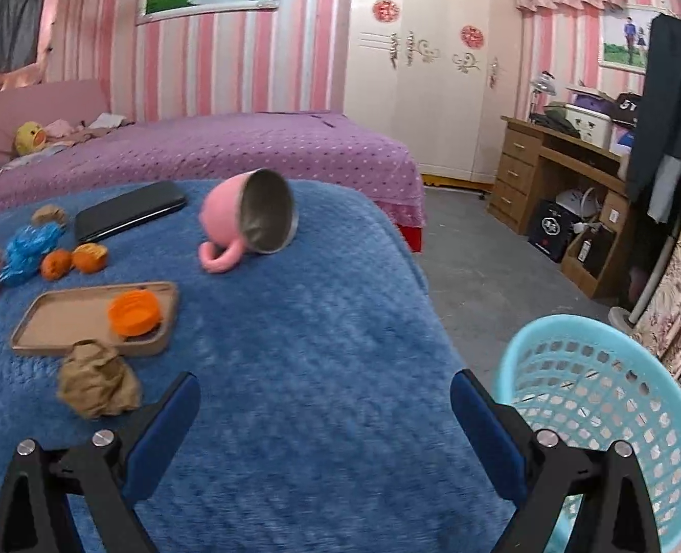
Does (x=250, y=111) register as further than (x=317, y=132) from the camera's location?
Yes

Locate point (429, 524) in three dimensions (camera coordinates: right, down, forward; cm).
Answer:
(4.1, 11.0, 10.4)

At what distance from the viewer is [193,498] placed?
10.4 cm

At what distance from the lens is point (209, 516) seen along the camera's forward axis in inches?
3.90

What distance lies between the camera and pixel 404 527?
0.103 metres

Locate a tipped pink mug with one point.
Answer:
[249,217]

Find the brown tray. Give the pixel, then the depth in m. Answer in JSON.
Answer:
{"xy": [67, 319], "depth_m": 0.177}

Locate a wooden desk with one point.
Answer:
(573,171)

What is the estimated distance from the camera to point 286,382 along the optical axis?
16.7cm

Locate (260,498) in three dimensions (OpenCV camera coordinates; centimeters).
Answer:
(-3.4, 9.9, 11.1)

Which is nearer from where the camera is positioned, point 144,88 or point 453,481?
point 453,481

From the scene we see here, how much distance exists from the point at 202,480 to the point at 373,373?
0.370 feet

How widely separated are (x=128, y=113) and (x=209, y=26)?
3.660 feet

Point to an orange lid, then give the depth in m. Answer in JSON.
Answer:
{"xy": [135, 313], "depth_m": 0.187}

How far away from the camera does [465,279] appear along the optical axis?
127.8 centimetres

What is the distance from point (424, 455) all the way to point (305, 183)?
382 mm

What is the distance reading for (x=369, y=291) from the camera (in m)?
0.245

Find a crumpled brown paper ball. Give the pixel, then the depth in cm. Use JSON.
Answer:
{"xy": [98, 381], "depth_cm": 11.4}

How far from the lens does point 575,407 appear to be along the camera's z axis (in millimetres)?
264

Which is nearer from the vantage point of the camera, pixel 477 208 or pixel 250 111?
pixel 477 208

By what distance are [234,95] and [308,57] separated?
745mm

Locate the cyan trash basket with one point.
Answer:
(604,406)

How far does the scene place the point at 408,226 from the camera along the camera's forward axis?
1069 millimetres
